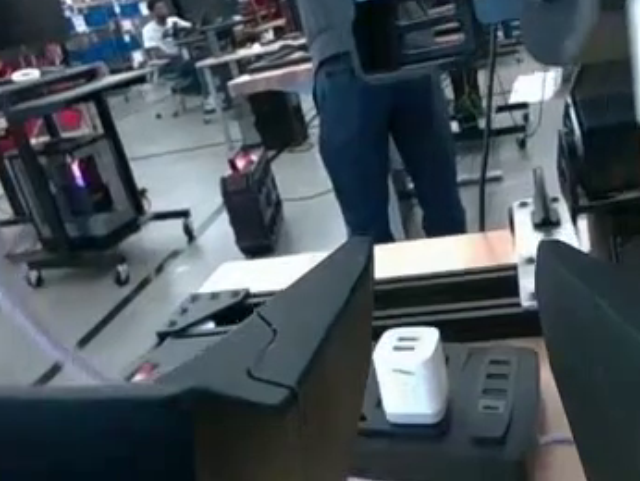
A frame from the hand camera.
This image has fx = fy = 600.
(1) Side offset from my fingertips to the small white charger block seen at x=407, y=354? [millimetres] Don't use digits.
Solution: left: ten millimetres
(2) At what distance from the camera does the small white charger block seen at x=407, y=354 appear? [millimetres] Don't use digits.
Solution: three hundred sixteen millimetres
